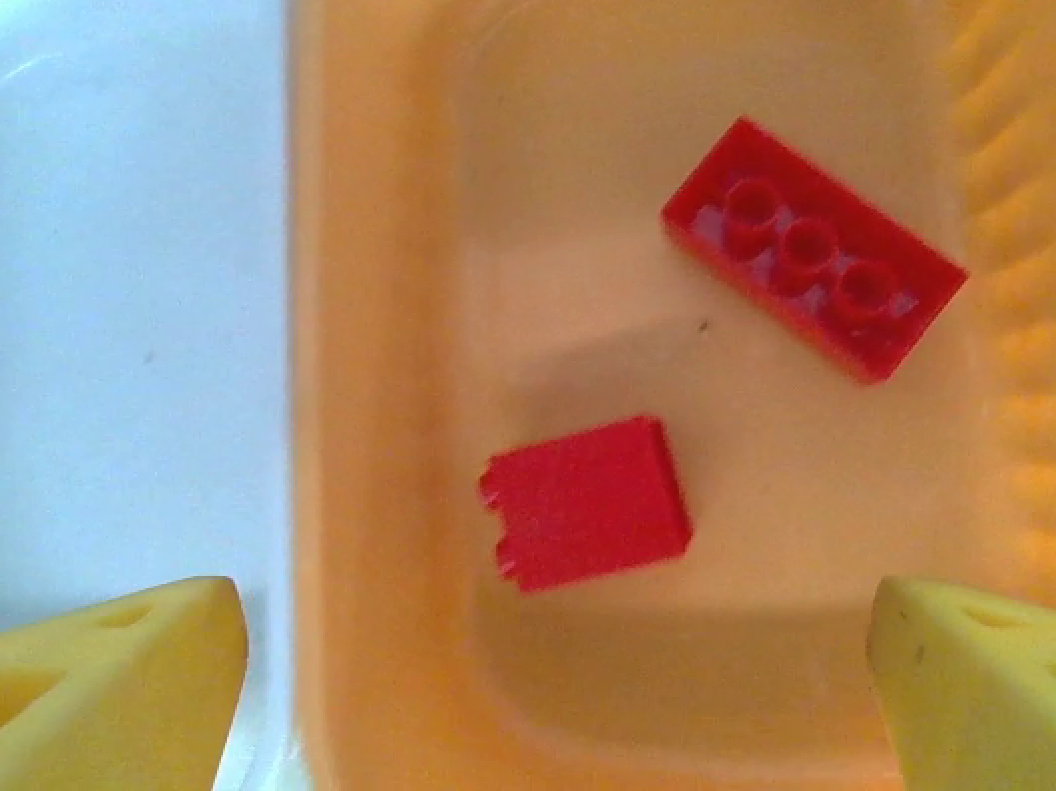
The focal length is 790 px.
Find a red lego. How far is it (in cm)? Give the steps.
Pixel: (780, 228)
Edges: (697, 168), (923, 332)
Size in pixels = √((923 − 697)² + (332 − 168)²) = 279 px
True size ≈ 6.3 cm
Depth = focal length × true size ÷ size in pixels = 790 × 6.3 ÷ 279 = 17.8 cm
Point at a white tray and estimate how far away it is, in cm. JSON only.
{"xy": [102, 441], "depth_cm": 23.6}
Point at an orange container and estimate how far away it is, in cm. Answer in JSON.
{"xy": [540, 18], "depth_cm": 22.6}
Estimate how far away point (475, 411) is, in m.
0.213
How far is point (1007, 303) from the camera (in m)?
0.183
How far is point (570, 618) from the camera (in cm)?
20.0
